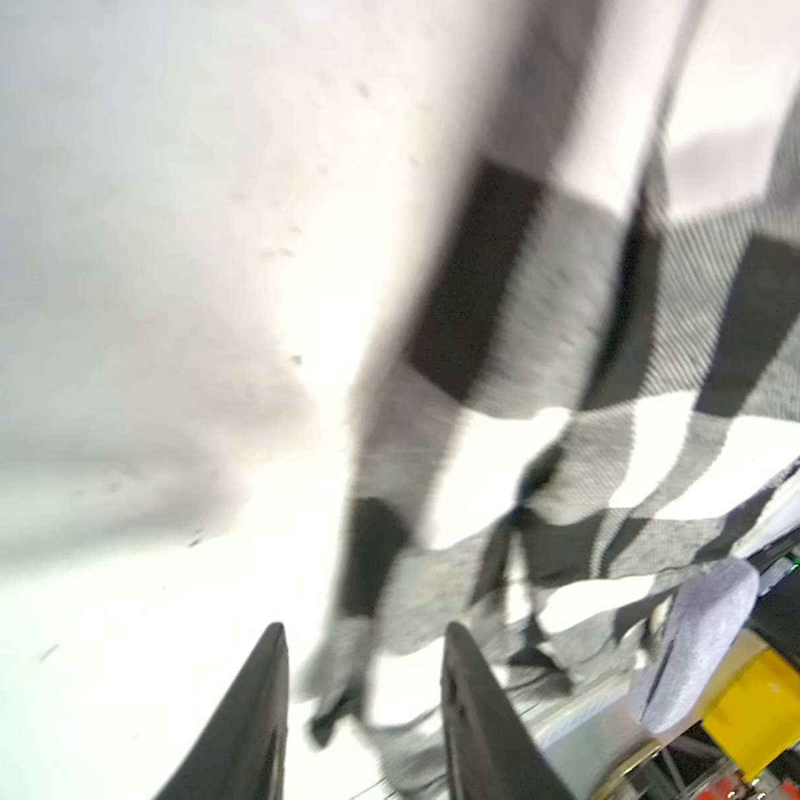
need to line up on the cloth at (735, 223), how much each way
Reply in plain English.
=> 7.6 cm to the right and 7.6 cm up, then it's aligned.
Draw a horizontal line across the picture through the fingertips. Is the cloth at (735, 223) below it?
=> No.
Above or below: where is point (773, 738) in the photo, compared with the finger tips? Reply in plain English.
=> Point (773, 738) appears below the finger tips in the photo.
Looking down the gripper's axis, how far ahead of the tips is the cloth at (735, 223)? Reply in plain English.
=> Estimated 3.5 cm.
